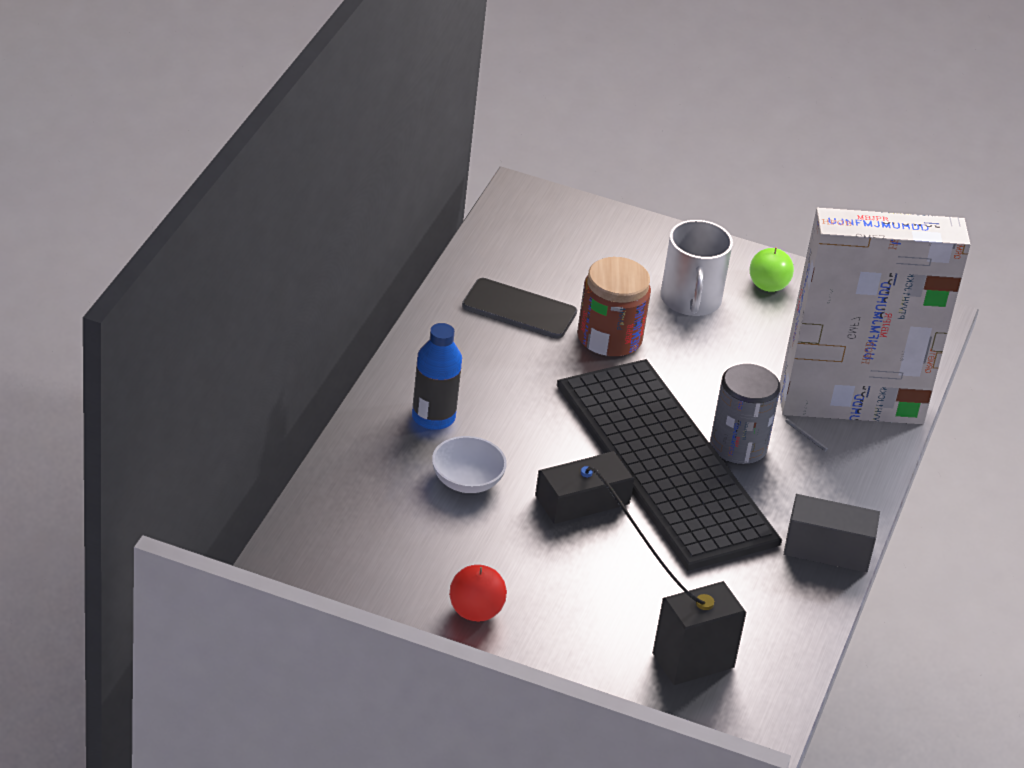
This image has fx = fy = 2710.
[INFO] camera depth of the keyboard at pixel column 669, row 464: 3.36 m
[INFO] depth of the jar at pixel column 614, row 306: 3.47 m
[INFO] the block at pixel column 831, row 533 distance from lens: 3.24 m
